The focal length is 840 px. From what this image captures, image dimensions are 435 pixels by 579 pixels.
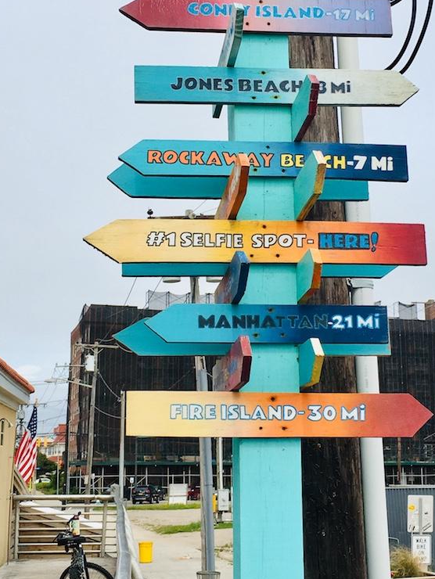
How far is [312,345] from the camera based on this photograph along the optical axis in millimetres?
3243

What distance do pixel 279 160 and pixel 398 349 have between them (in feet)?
216

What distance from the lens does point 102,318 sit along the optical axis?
6621cm

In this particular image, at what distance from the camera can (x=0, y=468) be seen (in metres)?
15.1

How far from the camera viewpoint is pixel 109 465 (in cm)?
6277

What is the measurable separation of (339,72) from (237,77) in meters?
0.48

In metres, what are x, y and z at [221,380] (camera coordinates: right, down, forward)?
(0.02, 0.38, 3.51)

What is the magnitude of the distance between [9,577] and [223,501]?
23307 millimetres

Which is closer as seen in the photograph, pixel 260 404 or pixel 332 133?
pixel 260 404

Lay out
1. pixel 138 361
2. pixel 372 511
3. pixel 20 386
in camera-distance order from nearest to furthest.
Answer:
pixel 372 511 → pixel 20 386 → pixel 138 361

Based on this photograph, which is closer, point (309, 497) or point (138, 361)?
point (309, 497)

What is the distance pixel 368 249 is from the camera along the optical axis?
350 centimetres

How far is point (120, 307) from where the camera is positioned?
6636 cm

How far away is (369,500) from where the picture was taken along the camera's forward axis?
397cm

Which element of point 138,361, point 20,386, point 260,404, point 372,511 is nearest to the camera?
point 260,404

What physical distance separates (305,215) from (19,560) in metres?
14.6

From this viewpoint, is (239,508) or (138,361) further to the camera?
(138,361)

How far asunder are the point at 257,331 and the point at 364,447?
1.02 m

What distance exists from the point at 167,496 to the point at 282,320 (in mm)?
60794

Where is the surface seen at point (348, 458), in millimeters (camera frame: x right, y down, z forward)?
(624, 806, 3994)

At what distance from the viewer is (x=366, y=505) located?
398cm

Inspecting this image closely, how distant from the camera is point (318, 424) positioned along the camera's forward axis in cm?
332

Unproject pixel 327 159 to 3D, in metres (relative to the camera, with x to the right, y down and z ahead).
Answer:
(0.47, -0.56, 3.59)
